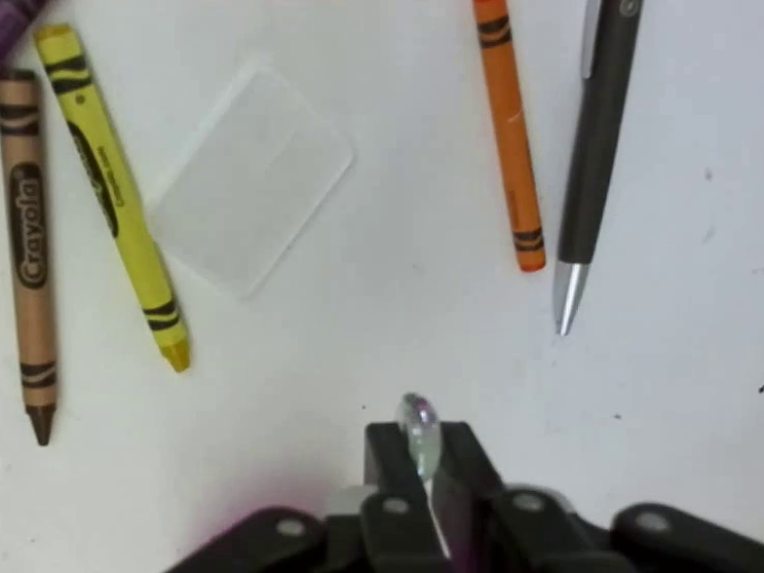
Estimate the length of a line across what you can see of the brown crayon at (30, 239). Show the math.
Actual size ≈ 8.9 cm
Endpoints: (15, 69), (48, 439)
Apparent size = √((48 - 15)² + (439 - 69)²) = 371 px
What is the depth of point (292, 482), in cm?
23.5
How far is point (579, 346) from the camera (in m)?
0.257
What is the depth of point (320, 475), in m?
0.238
